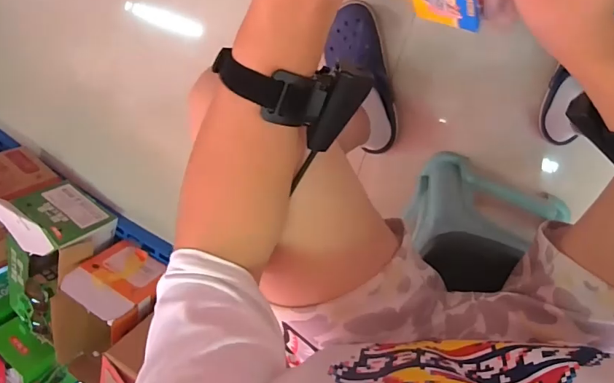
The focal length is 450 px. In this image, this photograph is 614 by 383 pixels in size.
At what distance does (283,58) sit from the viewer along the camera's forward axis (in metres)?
0.275

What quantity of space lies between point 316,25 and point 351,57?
1.931 feet

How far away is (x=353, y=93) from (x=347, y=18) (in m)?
0.542

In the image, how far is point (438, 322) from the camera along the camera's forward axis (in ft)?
1.608

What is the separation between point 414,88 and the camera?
852mm

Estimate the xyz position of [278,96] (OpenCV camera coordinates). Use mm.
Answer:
(-19, -61, 286)

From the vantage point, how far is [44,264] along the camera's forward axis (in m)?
1.121

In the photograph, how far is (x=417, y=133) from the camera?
896 mm

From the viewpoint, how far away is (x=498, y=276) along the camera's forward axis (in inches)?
23.42

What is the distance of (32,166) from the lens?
1142 millimetres

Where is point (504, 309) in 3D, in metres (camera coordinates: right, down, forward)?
(0.221, 0.143, 0.470)

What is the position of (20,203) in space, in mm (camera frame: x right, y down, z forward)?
(-738, 62, 983)

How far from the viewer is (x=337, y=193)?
41.0cm

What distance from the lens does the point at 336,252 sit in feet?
1.349
